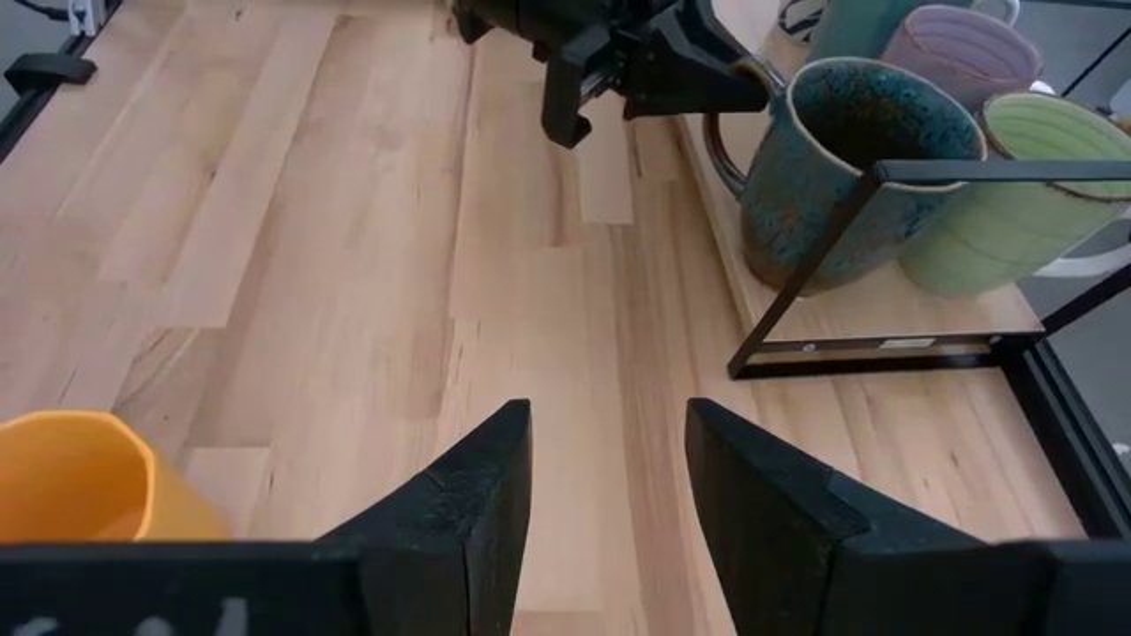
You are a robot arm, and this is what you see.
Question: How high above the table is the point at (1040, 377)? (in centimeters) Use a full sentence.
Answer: Relative to the table, the height of the point at (1040, 377) is 1.8 centimetres.

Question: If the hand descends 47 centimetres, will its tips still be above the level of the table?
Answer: Nope

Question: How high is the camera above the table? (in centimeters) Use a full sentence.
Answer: The camera is 32.2 centimetres above the table.

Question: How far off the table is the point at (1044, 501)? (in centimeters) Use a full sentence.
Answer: The point at (1044, 501) is 0.0 centimetres above the table.

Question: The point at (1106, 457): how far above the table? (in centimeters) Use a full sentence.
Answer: Relative to the table, the height of the point at (1106, 457) is 1.8 centimetres.

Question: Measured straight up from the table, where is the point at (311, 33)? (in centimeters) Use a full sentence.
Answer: The point at (311, 33) is 0.0 centimetres above the table.

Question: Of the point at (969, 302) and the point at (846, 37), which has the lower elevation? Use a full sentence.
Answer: The one that's lower is the point at (969, 302).

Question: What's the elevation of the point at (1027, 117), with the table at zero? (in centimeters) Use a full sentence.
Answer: Measured up from the table, the point at (1027, 117) is at 14.7 centimetres.

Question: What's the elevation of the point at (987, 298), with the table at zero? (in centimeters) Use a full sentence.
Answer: The point at (987, 298) is 4.7 centimetres above the table.

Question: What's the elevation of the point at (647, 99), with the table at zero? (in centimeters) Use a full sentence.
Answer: Relative to the table, the height of the point at (647, 99) is 12.1 centimetres.

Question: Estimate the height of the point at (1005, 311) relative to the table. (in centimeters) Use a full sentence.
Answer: Measured up from the table, the point at (1005, 311) is at 4.7 centimetres.

